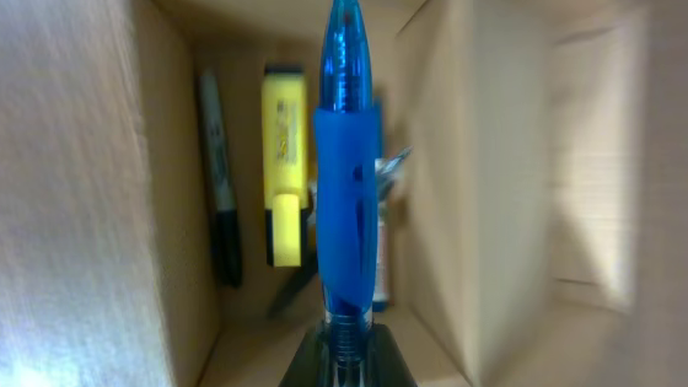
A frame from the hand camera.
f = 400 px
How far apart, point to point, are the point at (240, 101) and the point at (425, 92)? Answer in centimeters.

It's about 12.4 cm.

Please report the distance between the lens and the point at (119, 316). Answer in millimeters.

Approximately 262 mm.

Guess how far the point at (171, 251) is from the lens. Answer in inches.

Around 7.2 in.

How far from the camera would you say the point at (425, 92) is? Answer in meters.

0.273 m from the camera.

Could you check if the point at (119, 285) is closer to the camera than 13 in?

yes

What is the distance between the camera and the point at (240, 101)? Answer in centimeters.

25.7 cm.

